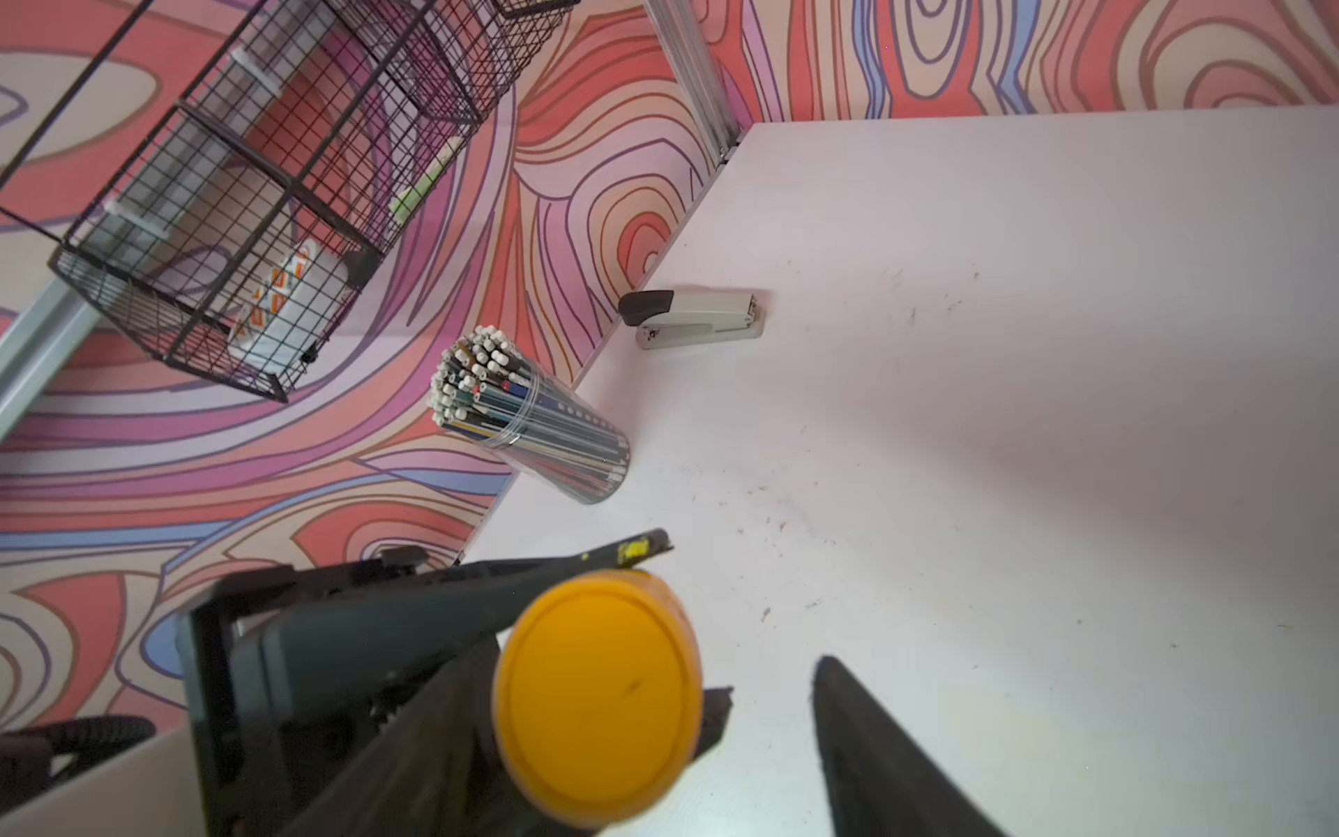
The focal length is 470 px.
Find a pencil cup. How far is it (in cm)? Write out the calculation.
Position in the image: (530, 427)
Endpoints: (443, 356), (611, 495)
Apparent span = √((611 - 443)² + (495 - 356)²) = 218 px
Actual span ≈ 19.8 cm
Depth = focal length · actual span / apparent span = 470 · 19.8 / 218 = 42.7 cm
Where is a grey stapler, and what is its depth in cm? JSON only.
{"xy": [691, 315], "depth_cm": 47.2}
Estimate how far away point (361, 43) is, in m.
0.382
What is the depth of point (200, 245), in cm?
36.8
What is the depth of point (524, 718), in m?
0.071
